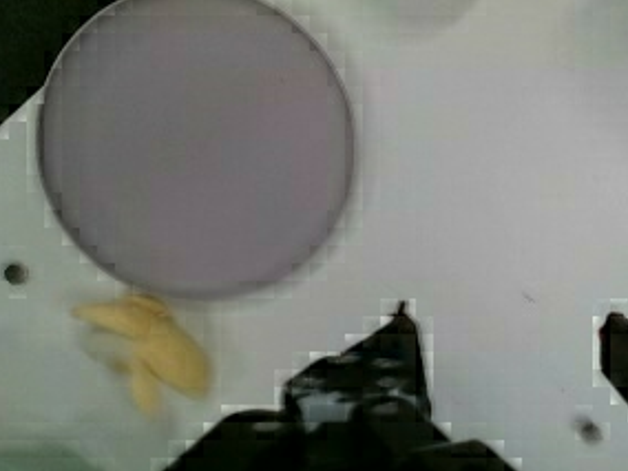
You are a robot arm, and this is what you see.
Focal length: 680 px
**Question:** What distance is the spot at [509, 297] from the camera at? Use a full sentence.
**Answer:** The distance between the lens and the spot at [509, 297] is 19.5 inches.

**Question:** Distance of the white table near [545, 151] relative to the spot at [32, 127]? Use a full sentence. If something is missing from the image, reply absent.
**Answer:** In the real scene, the spot at [32, 127] and the white table near [545, 151] are separated by 15.3 inches, point to point.

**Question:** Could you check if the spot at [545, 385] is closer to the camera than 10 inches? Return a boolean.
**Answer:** false

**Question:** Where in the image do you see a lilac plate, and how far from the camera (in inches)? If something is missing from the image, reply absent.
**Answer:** [195, 138], 20.2 inches

